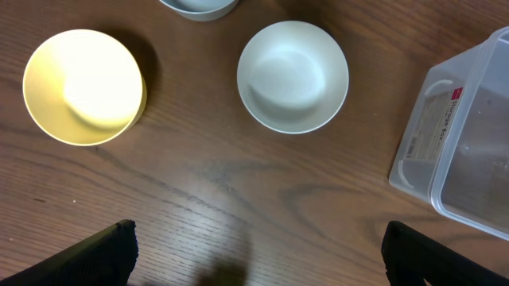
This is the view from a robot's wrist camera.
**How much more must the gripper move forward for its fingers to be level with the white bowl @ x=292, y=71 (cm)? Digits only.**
25.3

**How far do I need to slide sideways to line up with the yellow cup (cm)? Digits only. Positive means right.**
-20.3

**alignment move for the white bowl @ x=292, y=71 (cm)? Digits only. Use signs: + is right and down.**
4.5, -1.3

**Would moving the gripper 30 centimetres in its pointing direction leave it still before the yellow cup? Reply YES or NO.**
NO

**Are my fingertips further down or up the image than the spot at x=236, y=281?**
up

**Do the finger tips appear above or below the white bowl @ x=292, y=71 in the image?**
below

